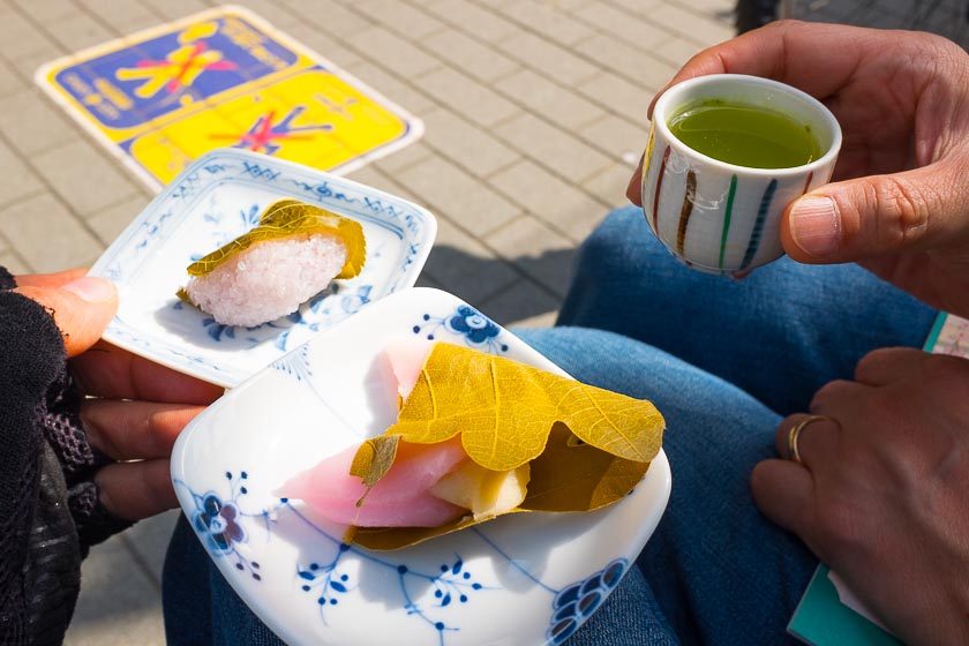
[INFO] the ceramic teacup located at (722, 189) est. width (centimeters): 5.9
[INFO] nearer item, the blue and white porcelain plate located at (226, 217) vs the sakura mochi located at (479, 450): sakura mochi
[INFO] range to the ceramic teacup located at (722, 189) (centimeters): 37.0
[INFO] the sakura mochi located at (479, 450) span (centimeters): 10.5
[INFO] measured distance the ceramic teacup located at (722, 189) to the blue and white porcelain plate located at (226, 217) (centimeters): 20.1
